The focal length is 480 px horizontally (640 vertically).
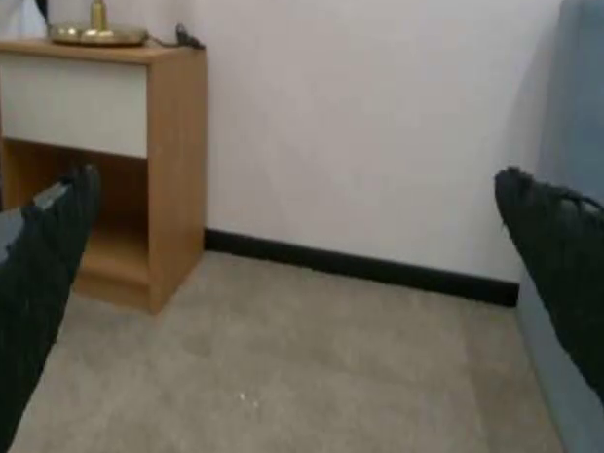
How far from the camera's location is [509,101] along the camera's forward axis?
1.145 metres

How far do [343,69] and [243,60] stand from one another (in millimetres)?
264

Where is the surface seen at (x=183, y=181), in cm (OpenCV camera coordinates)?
(-29.3, -8.4, 115.1)

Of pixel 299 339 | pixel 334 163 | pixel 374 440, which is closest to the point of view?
pixel 374 440

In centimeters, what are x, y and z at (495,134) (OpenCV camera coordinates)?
(45.5, -16.5, 116.6)

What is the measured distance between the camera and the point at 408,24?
1.147 m

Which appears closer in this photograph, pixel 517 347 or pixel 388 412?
pixel 388 412

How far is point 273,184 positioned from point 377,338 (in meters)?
0.416

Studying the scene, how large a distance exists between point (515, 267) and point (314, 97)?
1.923 ft

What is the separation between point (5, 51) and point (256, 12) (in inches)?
23.49

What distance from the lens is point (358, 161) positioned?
1235 millimetres

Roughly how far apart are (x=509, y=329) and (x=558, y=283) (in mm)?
1153

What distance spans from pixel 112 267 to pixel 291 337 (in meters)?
0.432

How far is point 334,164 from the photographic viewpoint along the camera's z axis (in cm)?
124.8

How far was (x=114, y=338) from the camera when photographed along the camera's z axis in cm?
98.2

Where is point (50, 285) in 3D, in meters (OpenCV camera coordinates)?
(-0.053, 0.009, 0.096)

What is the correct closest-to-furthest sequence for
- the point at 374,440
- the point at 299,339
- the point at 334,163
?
the point at 374,440 < the point at 299,339 < the point at 334,163

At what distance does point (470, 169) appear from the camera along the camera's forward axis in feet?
3.913

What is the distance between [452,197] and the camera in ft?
3.983

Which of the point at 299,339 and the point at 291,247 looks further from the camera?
the point at 291,247

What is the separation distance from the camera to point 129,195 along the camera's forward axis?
132.9 cm

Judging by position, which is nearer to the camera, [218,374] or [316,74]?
[218,374]

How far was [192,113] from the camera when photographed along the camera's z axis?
46.16 inches
